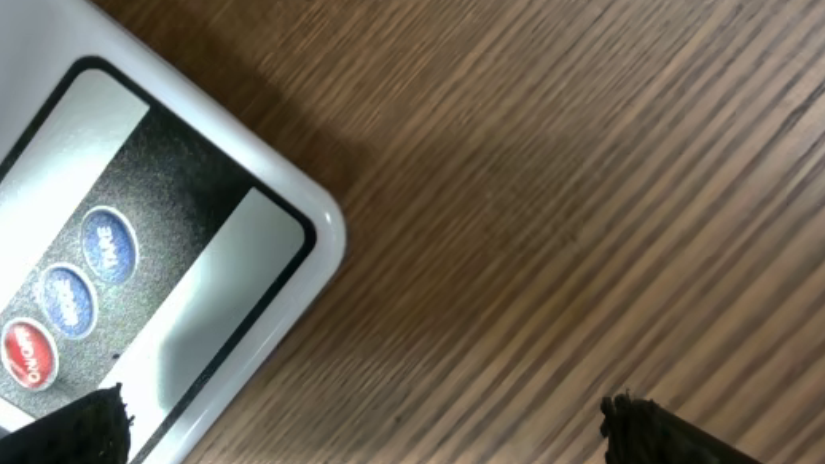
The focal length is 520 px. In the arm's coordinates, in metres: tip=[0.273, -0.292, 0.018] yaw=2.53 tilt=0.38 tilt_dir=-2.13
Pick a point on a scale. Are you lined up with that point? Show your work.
Scale: pixel (109, 244)
Where the gripper would land: (379, 372)
Offset right in the picture ~ -0.052 m
Offset up in the picture ~ 0.032 m
Picture right, in the arm's axes = (cos(yaw), sin(yaw)) = (cos(2.53), sin(2.53)) = (-0.819, 0.574)
Picture up, in the arm's axes = (-sin(yaw), cos(yaw)) = (-0.574, -0.819)
Move = offset right * picture right + offset up * picture up = -0.052 * (-0.819, 0.574) + 0.032 * (-0.574, -0.819) = (0.024, -0.056) m
New position = tip + move = (0.273, -0.292) + (0.024, -0.056) = (0.297, -0.348) m
Distance to move = sqrt(0.024**2 + (-0.056)**2) = 0.061 m
Lined up (within 0.02 m)? 0.061 >= 0.02, so no
